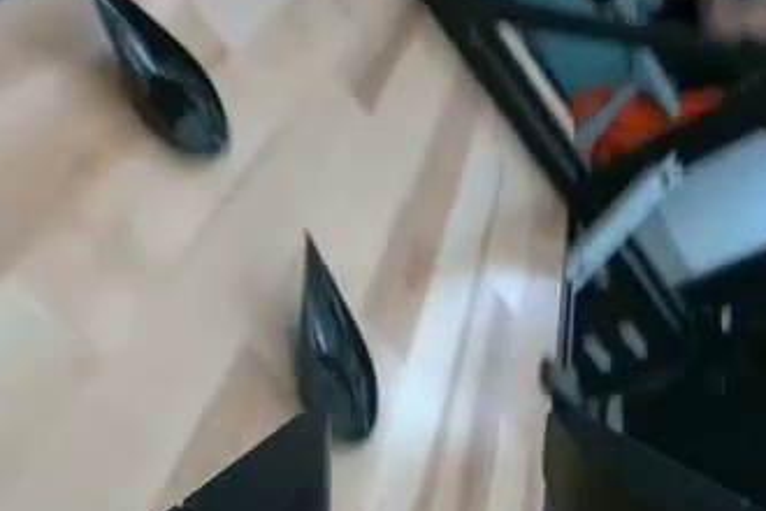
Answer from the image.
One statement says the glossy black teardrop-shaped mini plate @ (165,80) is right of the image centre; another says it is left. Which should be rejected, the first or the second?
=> the first
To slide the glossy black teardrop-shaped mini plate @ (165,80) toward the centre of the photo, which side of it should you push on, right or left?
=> left
